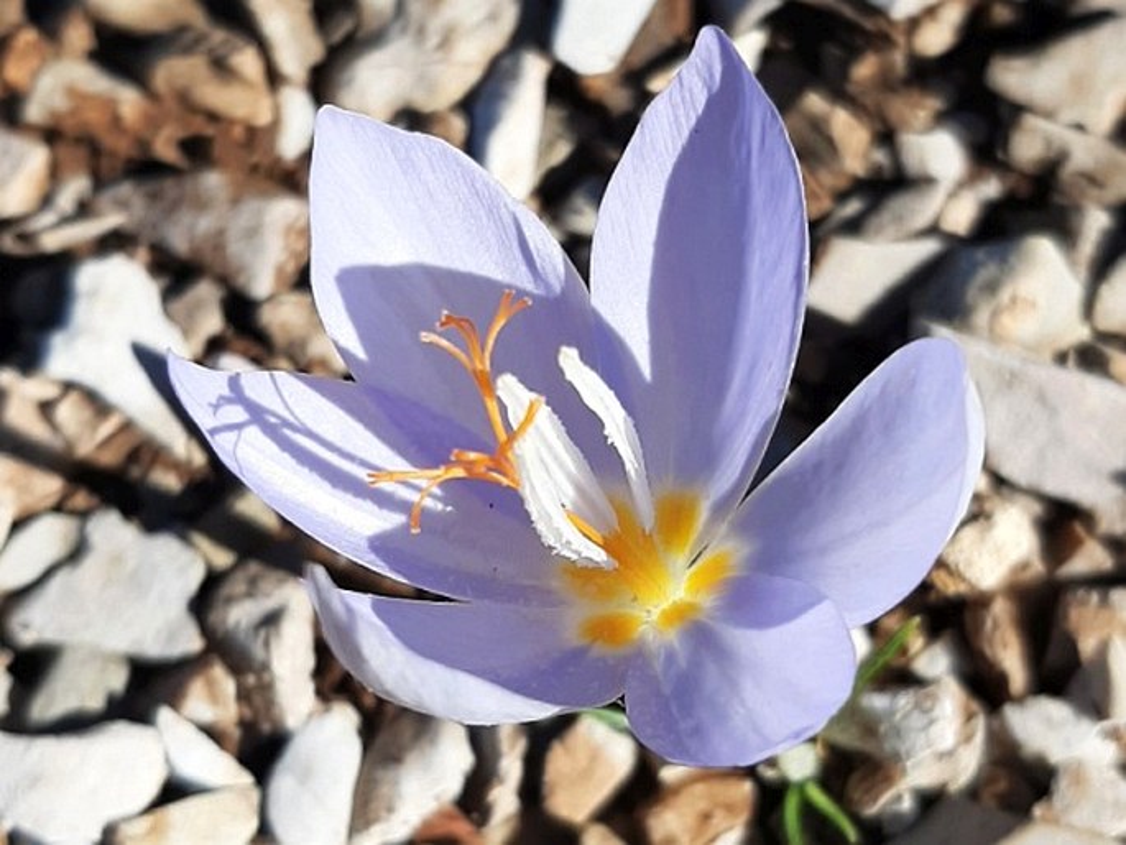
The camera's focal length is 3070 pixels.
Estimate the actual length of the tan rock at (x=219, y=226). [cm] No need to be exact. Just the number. 2
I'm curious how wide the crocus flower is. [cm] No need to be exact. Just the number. 5
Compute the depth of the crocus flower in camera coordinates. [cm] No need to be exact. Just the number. 25
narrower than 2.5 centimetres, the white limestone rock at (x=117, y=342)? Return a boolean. true
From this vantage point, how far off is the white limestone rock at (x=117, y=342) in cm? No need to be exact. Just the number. 28
